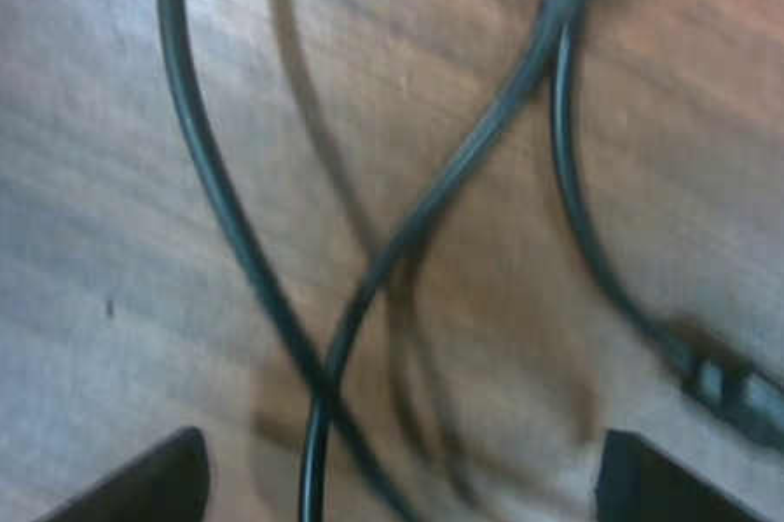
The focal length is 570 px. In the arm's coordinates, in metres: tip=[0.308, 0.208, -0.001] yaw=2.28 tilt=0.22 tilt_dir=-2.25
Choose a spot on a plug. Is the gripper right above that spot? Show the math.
Plug: at (760, 409)
Where the gripper would land: (413, 423)
Error right in the picture ≈ 0.061 m
Error up in the picture ≈ 0.005 m
Picture right, in the arm's axes = (cos(yaw), sin(yaw)) = (cos(2.28), sin(2.28)) = (-0.651, 0.759)
Picture up, in the arm's axes = (-sin(yaw), cos(yaw)) = (-0.759, -0.651)
Move = error right * picture right + error up * picture up = 0.061 * (-0.651, 0.759) + 0.005 * (-0.759, -0.651) = (-0.044, 0.043) m
Target = tip + move = (0.308, 0.208) + (-0.044, 0.043) = (0.264, 0.251) m
Distance to move = sqrt((-0.044)^2 + 0.043^2) = 0.062 m
Lined up (within 0.02 m)? 0.062 >= 0.02, so no
